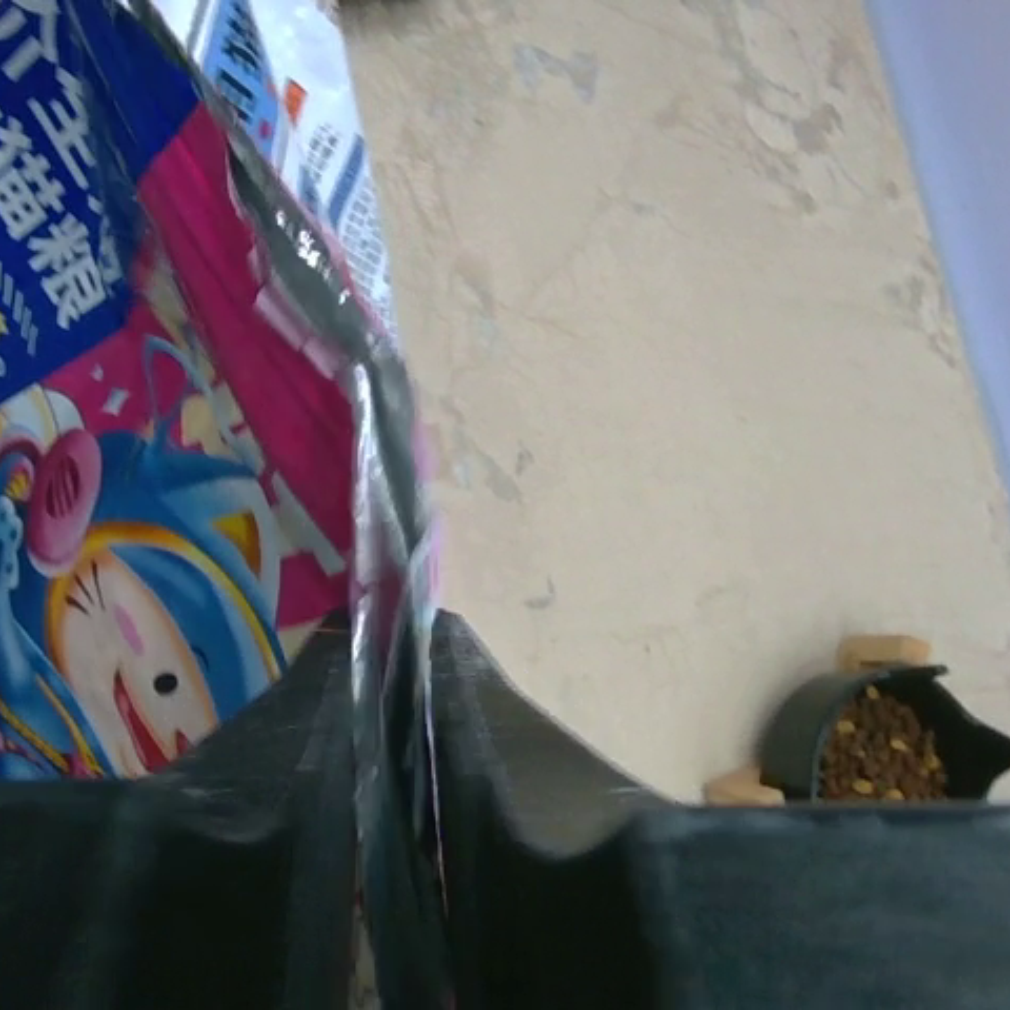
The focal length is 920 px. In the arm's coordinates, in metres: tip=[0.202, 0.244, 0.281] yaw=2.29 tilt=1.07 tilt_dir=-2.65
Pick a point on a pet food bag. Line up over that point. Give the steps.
Pet food bag: pixel (137, 348)
Where the gripper would land: (161, 703)
Error right in the picture ≈ -0.041 m
Error up in the picture ≈ 0.066 m
Picture right, in the arm's axes = (cos(yaw), sin(yaw)) = (cos(2.29), sin(2.29)) = (-0.659, 0.752)
Picture up, in the arm's axes = (-sin(yaw), cos(yaw)) = (-0.752, -0.659)
Move = error right · picture right + error up · picture up = -0.041 · (-0.659, 0.752) + 0.066 · (-0.752, -0.659) = (-0.023, -0.074) m
New position = tip + move = (0.202, 0.244) + (-0.023, -0.074) = (0.179, 0.170) m
Distance to move = √((-0.023)² + (-0.074)²) = 0.077 m
Lined up to begin with (within 0.02 m)? 0.077 ≥ 0.02, so no
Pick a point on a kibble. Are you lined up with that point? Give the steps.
Kibble: pixel (876, 766)
Where the gripper would land: (161, 703)
Error right in the picture ≈ 0.369 m
Error up in the picture ≈ -0.032 m
Picture right, in the arm's axes = (cos(yaw), sin(yaw)) = (cos(2.29), sin(2.29)) = (-0.659, 0.752)
Picture up, in the arm's axes = (-sin(yaw), cos(yaw)) = (-0.752, -0.659)
Move = error right · picture right + error up · picture up = 0.369 · (-0.659, 0.752) + (-0.032) · (-0.752, -0.659) = (-0.219, 0.299) m
New position = tip + move = (0.202, 0.244) + (-0.219, 0.299) = (-0.017, 0.543) m
Distance to move = √((-0.219)² + 0.299²) = 0.371 m
Lined up (within 0.02 m)? 0.371 ≥ 0.02, so no
